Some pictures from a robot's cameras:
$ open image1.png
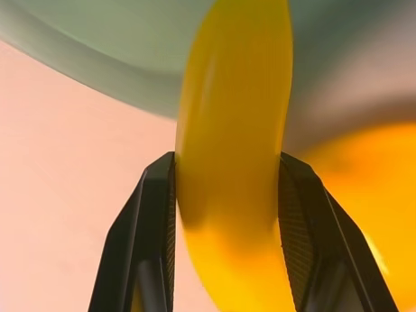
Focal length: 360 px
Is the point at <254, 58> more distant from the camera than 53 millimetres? yes
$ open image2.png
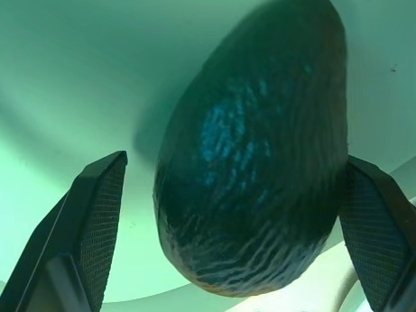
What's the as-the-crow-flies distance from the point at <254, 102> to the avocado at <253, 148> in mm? 12 millimetres
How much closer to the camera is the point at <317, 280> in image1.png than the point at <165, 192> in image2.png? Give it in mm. 21 millimetres
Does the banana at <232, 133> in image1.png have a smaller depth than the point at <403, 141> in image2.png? yes
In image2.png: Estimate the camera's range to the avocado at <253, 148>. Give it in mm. 95 millimetres
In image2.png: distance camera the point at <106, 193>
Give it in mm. 104 millimetres
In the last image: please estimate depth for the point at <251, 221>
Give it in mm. 98 millimetres
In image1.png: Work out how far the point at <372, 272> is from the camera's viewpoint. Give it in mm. 81 millimetres
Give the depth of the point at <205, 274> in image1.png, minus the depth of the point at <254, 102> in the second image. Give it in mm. 27 millimetres
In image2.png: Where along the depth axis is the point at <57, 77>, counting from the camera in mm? 117 millimetres
